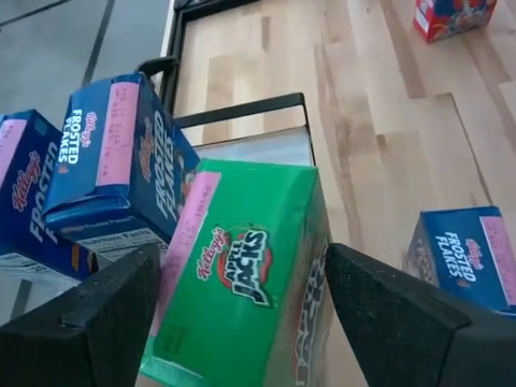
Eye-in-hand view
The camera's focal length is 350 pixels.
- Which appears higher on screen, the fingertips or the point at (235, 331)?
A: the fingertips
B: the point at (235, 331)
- A
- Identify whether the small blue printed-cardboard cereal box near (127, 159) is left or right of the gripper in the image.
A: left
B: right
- A
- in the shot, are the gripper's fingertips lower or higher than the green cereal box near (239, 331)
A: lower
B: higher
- B
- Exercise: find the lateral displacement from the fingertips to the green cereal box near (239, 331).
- left: 0.3 cm
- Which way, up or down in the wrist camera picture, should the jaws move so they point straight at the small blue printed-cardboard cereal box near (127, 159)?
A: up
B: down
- A
